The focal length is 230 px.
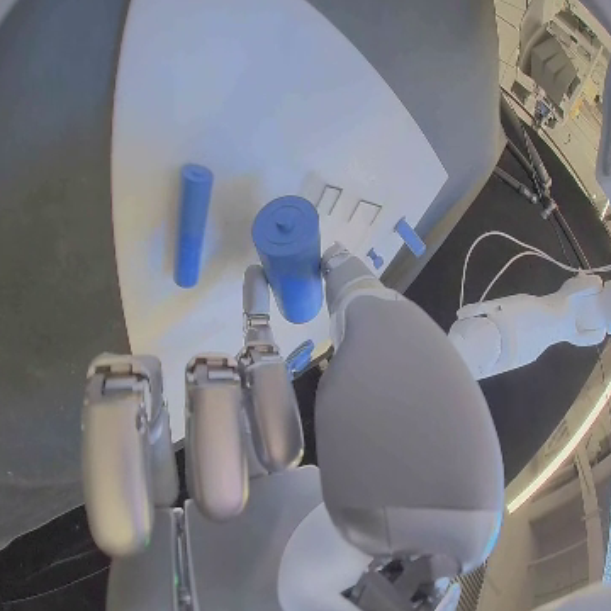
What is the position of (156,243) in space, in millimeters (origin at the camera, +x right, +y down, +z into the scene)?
(-73, -26, 98)

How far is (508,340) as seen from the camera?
0.299 meters

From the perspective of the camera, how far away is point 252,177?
114 millimetres

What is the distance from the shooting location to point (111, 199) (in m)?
0.072

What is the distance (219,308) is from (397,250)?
0.313 meters

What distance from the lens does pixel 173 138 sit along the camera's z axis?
0.075m

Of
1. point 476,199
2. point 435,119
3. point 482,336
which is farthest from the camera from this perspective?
point 476,199

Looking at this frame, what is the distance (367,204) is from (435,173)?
176 mm

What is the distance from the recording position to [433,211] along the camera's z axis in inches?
14.53

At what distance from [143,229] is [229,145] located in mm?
50

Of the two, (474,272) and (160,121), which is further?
(474,272)

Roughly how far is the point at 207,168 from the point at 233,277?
0.232 ft

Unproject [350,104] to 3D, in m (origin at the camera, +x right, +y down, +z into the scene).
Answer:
(0.027, -0.098, 0.119)

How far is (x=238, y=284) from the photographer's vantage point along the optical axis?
0.164m

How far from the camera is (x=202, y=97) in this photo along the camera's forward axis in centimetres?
7.2

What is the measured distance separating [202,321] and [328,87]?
14.8cm

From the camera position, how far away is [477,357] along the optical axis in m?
0.314

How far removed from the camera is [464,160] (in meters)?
0.303

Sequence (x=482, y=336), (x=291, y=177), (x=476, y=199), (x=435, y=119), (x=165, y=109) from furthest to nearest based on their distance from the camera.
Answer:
(x=476, y=199) → (x=482, y=336) → (x=435, y=119) → (x=291, y=177) → (x=165, y=109)

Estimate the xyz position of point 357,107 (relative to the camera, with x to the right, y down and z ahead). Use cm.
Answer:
(3.2, -10.0, 12.4)

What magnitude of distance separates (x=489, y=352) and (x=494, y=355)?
12mm

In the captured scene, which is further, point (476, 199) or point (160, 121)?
point (476, 199)

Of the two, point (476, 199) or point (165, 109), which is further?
point (476, 199)
